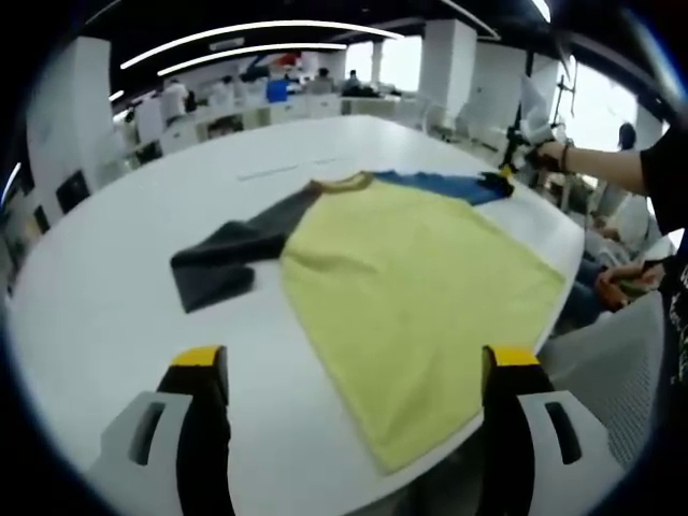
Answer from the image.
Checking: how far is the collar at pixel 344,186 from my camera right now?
about 40.7 cm
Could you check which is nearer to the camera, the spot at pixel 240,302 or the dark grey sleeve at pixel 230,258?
the spot at pixel 240,302
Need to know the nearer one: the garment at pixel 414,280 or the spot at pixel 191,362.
the spot at pixel 191,362
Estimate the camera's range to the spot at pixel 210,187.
about 43.0 cm
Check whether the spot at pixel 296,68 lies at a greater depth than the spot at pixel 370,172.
yes
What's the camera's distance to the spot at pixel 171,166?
about 58.1 cm
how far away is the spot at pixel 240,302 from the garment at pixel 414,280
about 19.9 cm
